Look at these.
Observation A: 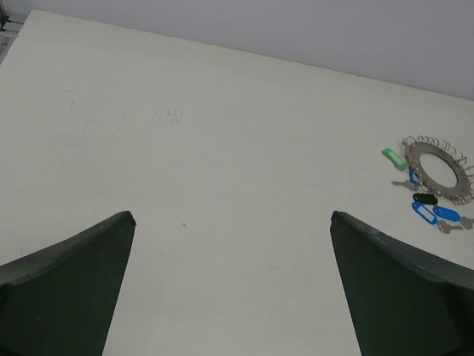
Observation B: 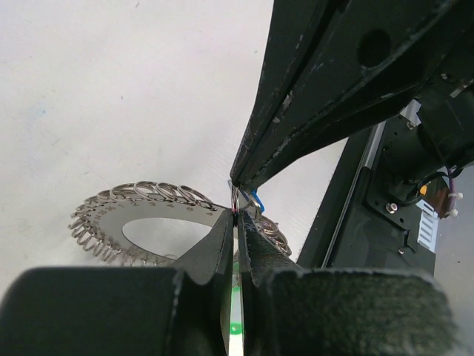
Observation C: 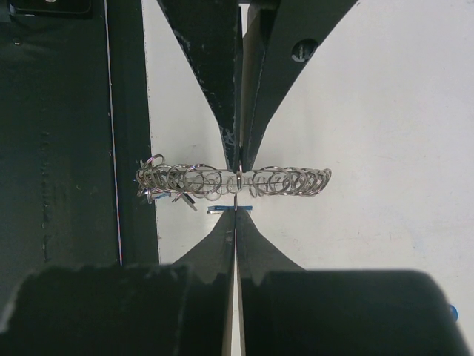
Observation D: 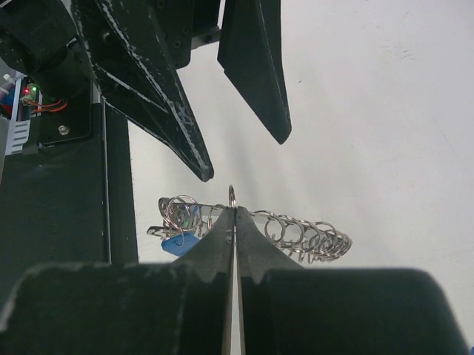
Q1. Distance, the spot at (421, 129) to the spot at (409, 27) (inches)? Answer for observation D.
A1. 9.1 inches

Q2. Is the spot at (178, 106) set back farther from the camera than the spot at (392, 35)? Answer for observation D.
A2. No

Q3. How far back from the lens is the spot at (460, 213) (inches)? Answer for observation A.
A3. 23.5 inches

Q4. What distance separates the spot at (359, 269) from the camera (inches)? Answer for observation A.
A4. 4.6 inches

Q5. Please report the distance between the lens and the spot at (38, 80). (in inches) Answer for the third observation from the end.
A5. 11.6 inches

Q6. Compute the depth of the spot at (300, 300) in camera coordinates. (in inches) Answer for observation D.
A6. 1.2 inches

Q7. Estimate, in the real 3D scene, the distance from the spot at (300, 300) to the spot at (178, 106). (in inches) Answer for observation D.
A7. 4.6 inches

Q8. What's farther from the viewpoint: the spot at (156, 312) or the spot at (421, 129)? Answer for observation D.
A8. The spot at (421, 129)

